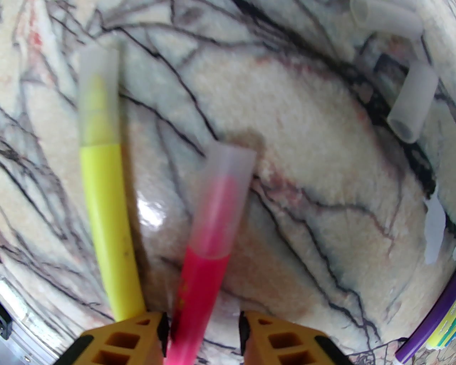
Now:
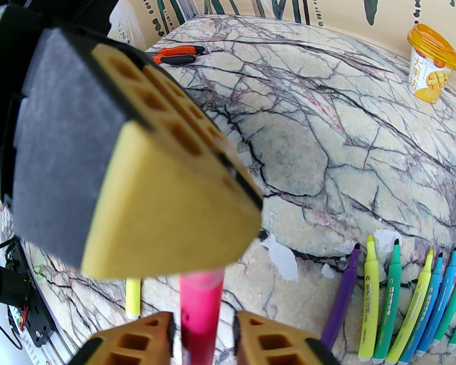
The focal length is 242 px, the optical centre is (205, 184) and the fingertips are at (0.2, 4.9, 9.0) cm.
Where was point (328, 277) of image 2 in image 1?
[453, 260]
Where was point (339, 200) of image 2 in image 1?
out of view
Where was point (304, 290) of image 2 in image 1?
[433, 277]
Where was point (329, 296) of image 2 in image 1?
[444, 284]
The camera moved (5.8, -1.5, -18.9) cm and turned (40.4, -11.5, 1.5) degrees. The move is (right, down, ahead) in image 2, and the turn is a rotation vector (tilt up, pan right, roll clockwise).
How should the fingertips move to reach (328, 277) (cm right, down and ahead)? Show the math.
In image 1: (453, 260)
Lens distortion: too large to triangulate
Depth ≈ 18.5 cm
Right of the camera ≈ 11.3 cm
Down from the camera ≈ 8.5 cm
Offset = (right, down, depth) - fingertips = (11.3, 8.5, 18.5) - (0.2, 4.9, 9.0) = (11.1, 3.6, 9.5) cm
Between the fingers? no
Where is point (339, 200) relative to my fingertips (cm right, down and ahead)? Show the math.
In image 1: out of view, so can't triangulate
Depth ≈ 21.5 cm
Right of the camera ≈ 13.7 cm
Down from the camera ≈ 1.6 cm
Offset = (right, down, depth) - fingertips = (13.7, 1.6, 21.5) - (0.2, 4.9, 9.0) = (13.5, -3.3, 12.5) cm
Between the fingers? no
